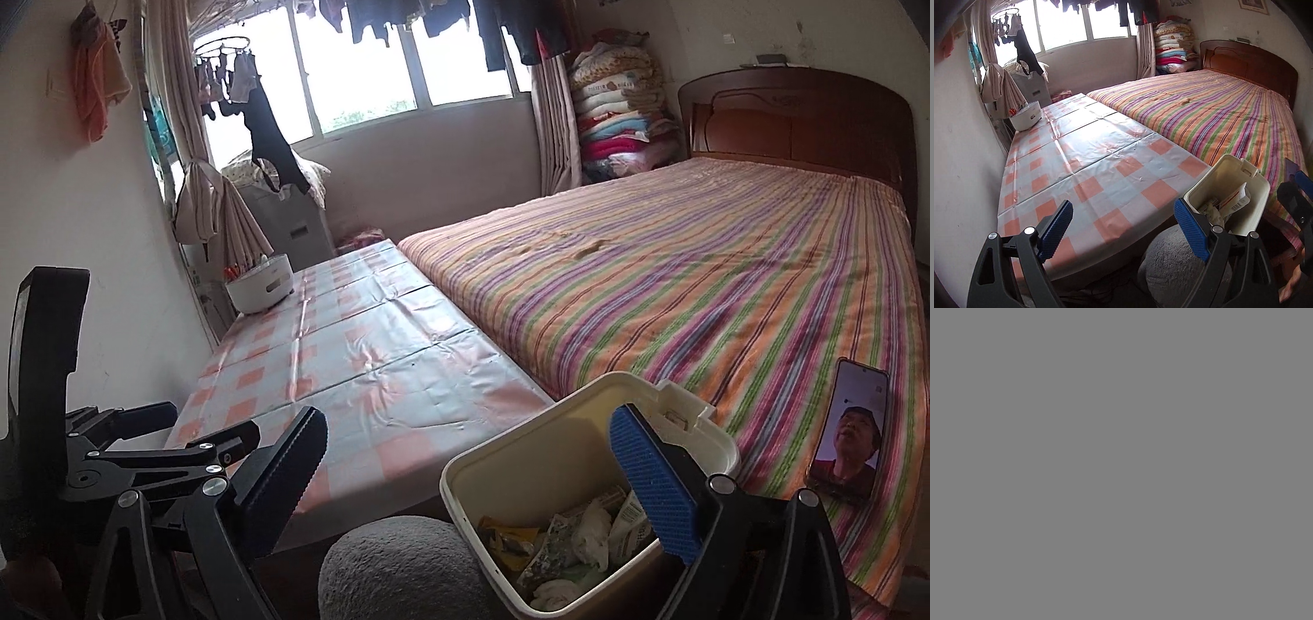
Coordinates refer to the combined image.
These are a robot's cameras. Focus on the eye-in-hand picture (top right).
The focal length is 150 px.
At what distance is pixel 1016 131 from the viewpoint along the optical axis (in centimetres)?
72.9

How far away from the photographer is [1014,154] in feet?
1.670

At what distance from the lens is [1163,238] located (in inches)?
7.84

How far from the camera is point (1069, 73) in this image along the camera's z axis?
1.784 m

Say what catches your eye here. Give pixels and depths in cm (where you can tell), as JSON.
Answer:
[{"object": "checkered counter", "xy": [1086, 152], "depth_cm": 43.0}, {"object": "white bowl", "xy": [1025, 117], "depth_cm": 64.3}, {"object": "cream trash bin", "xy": [1251, 213]}]

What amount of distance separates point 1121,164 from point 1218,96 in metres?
0.798

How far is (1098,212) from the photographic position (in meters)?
0.268

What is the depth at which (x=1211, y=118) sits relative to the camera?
1.573 feet

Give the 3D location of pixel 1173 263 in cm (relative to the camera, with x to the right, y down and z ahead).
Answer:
(6.9, 14.0, 15.4)

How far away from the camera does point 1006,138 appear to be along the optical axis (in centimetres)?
104.0

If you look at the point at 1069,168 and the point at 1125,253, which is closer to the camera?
the point at 1125,253

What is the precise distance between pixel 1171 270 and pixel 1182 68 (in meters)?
2.515

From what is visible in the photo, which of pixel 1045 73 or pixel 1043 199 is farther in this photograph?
pixel 1045 73

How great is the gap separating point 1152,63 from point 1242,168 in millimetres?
2495

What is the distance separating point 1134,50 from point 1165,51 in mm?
574

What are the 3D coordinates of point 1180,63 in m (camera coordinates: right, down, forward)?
(0.919, -1.552, 1.823)

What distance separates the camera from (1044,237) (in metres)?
0.065

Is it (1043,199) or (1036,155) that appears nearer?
(1043,199)
